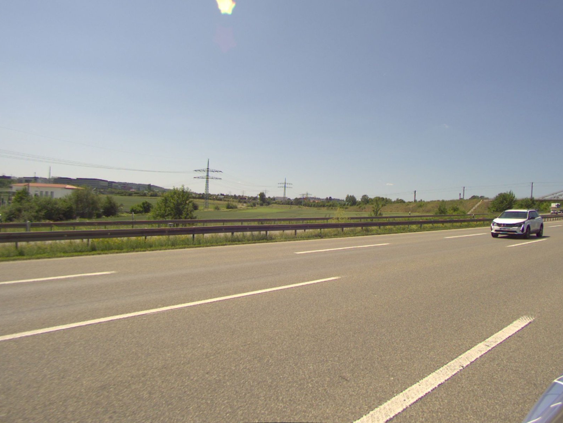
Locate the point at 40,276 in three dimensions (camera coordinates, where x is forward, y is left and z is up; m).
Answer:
(7.81, 5.35, -1.39)

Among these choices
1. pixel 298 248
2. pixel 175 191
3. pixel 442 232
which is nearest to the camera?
pixel 298 248

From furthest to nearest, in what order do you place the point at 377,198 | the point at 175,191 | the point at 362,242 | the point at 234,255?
the point at 377,198 → the point at 175,191 → the point at 362,242 → the point at 234,255

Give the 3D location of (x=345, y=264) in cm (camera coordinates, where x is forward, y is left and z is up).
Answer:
(950, -173, -140)

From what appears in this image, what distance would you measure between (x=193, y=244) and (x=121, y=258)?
3755 millimetres

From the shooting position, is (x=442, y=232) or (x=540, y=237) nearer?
(x=540, y=237)

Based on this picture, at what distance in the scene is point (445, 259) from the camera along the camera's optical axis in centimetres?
1045

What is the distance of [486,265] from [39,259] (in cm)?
1287

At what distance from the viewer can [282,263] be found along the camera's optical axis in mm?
9680

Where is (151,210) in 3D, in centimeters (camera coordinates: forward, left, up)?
(3260, 1205, 4)

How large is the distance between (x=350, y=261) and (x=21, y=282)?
7867 mm

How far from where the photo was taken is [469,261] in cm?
1017

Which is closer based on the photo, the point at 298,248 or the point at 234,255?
the point at 234,255

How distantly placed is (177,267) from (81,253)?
4.58 m

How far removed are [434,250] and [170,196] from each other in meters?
26.2

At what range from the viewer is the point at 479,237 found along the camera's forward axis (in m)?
19.9

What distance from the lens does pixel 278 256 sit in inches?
444

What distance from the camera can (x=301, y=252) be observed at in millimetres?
12377

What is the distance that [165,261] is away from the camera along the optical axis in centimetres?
1024

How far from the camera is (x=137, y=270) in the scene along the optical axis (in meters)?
8.59

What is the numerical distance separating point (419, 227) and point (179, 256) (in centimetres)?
2053

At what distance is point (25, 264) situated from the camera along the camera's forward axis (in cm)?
963

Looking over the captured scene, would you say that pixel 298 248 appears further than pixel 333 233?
No
